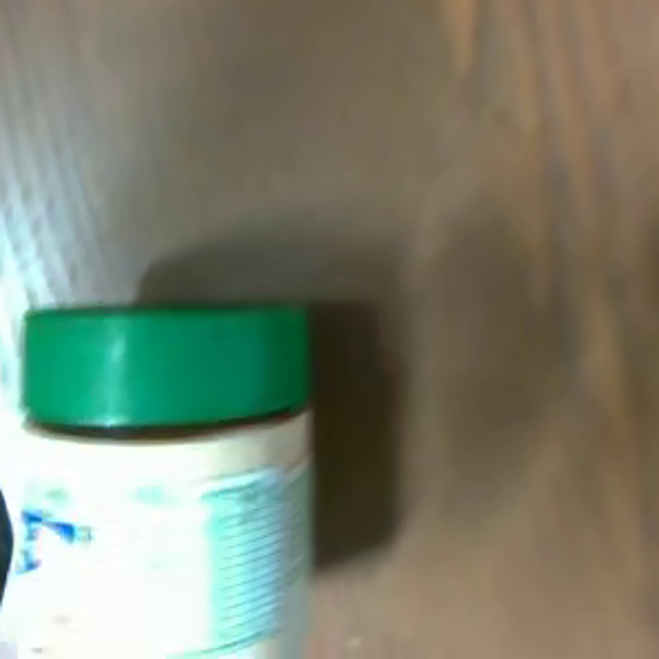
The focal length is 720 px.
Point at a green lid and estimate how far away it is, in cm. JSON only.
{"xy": [131, 368], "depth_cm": 14.4}
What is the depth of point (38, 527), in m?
0.15
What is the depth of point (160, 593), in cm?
14.3
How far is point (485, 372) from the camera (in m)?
0.21
